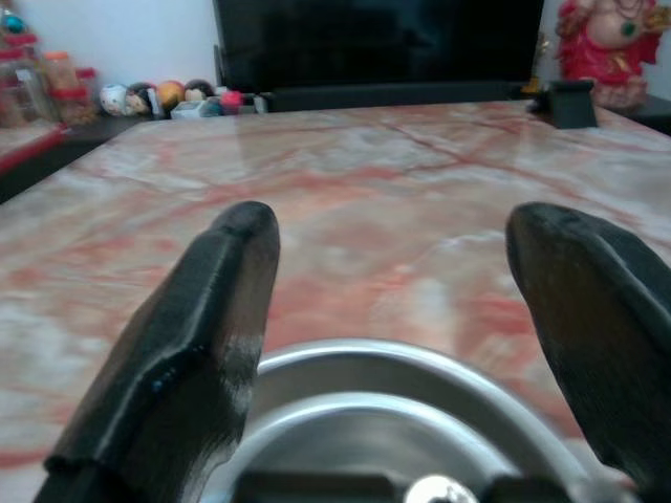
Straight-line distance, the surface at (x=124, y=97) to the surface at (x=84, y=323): 151.7 cm.
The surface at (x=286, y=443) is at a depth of 17.0 cm.
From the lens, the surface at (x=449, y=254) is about 34.9 cm away.
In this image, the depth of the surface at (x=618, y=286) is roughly 6.3 cm.
